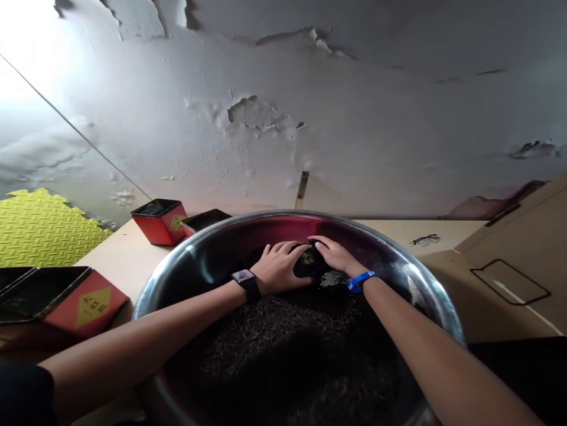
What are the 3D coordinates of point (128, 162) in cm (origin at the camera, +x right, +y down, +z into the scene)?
(-56.8, -24.6, 69.0)

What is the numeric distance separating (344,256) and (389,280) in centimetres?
22.1

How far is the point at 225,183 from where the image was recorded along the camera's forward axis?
777 mm

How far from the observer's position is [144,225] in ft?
2.013

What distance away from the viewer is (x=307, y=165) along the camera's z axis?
74.0 centimetres

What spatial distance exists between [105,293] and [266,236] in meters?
0.407

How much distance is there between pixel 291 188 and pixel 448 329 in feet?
2.254

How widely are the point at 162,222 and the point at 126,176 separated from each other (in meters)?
0.334

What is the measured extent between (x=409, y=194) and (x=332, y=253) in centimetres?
80.6

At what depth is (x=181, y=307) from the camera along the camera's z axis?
0.262 metres

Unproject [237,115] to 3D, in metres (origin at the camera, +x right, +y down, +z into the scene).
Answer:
(-0.146, -0.415, 0.597)

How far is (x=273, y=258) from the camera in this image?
0.359 metres

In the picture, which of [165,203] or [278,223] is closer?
[278,223]

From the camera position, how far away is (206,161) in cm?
70.3

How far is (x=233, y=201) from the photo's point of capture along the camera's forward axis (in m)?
0.857

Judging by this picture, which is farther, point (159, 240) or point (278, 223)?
point (159, 240)

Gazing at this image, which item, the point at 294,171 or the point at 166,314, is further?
the point at 294,171

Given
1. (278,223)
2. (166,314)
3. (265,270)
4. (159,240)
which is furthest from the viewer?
(159,240)

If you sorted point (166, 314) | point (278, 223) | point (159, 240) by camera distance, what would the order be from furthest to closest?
point (159, 240), point (278, 223), point (166, 314)

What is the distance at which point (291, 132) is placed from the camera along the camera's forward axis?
642 millimetres

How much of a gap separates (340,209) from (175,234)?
72.2cm

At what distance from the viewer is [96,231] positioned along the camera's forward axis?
0.888 metres

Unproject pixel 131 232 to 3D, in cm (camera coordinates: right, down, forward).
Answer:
(-60.1, 10.0, 74.7)
